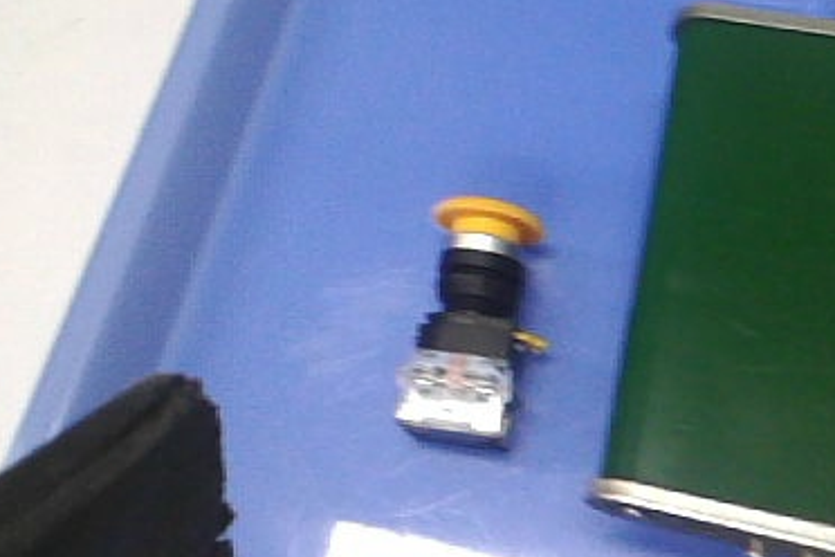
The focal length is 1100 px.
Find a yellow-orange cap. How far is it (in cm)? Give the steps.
Pixel: (492, 216)
Edge pixels: (436, 209), (542, 227)
Size in the image = sqrt((542 - 436)^2 + (227 - 209)^2) = 108 px
Physical size: about 3.6 cm
Depth = focal length * physical size / size in the image = 1100 * 3.6 / 108 = 36.7 cm
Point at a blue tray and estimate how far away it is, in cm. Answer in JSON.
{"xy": [432, 21], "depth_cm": 43.2}
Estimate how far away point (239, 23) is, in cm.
41.1
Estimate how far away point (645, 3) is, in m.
0.430
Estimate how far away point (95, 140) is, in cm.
41.8
